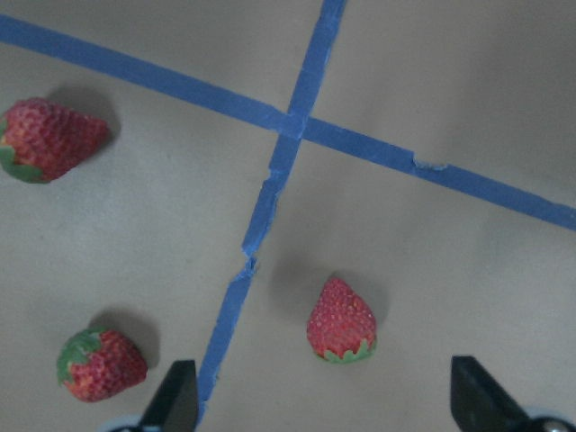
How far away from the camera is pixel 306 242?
192 millimetres

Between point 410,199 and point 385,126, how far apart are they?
0.115ft

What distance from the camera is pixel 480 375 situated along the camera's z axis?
128mm

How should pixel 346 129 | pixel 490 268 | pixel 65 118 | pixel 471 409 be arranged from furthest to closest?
pixel 490 268 → pixel 346 129 → pixel 65 118 → pixel 471 409

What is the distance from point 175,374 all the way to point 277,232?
77 millimetres

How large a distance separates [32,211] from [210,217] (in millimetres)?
76

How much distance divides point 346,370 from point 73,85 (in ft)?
0.59

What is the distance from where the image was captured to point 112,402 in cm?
21.4

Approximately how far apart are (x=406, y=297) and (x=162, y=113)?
0.457 ft

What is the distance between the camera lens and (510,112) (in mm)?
178

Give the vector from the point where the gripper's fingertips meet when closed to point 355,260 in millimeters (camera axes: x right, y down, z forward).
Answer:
(19, -38, 35)

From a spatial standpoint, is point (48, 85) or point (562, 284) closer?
point (48, 85)

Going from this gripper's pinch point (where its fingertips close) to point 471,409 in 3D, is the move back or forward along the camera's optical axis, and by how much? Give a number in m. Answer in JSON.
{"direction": "back", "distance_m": 0.030}

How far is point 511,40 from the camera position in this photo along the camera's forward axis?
17.0cm

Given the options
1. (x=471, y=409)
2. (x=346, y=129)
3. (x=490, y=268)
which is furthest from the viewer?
(x=490, y=268)

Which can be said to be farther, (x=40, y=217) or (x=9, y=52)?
(x=40, y=217)

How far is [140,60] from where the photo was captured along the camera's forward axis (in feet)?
0.54

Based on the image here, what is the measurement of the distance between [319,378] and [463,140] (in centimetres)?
13.5

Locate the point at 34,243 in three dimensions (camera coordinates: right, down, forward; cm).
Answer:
(-11.3, 1.2, 18.6)

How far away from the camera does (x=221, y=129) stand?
0.572 ft

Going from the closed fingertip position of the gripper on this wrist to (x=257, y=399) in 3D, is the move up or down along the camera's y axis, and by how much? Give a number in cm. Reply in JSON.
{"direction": "down", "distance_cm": 3.7}

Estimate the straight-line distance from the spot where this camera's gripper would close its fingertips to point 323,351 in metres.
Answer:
0.02

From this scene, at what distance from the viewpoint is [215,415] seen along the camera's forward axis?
0.22 meters

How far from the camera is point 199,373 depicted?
211 mm

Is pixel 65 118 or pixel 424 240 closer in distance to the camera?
pixel 65 118

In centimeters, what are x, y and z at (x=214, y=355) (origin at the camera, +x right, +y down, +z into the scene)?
(-3.7, 6.8, 20.8)

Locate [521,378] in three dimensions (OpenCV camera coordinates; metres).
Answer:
(0.123, 0.085, 0.221)
